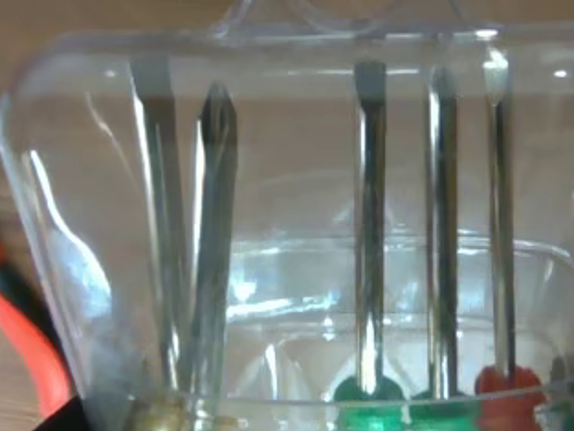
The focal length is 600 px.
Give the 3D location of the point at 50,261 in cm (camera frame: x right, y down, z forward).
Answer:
(-8.6, 1.6, 22.8)

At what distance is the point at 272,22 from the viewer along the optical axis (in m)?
0.197

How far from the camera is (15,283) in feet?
0.768

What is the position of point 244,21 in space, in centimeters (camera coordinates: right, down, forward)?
(-1.4, -6.5, 19.8)

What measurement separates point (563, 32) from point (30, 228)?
20.3cm

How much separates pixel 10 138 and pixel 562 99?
196 mm

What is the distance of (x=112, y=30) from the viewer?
0.660 ft

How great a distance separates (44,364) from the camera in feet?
0.773

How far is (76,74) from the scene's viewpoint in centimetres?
20.7

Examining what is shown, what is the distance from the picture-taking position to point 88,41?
0.665ft

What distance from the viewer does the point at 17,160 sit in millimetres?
218

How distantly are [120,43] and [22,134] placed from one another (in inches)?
1.90

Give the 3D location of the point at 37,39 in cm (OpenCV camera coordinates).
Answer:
(-8.3, -6.0, 20.4)

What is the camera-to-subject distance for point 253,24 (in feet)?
0.650

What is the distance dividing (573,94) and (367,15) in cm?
7.9

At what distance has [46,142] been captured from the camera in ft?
0.704
